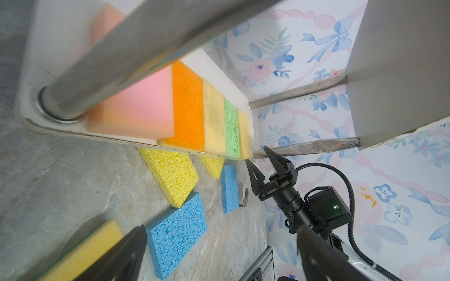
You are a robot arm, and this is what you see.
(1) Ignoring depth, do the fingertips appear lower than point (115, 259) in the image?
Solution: No.
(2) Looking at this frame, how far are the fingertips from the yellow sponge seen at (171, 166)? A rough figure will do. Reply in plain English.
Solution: 8 in away.
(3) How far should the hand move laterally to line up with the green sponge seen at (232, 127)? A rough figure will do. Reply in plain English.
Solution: Maybe 1 in right.
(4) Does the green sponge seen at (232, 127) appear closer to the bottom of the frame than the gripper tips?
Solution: No.
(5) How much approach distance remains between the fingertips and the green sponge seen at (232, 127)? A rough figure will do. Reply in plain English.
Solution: The green sponge seen at (232, 127) is 10 in ahead.
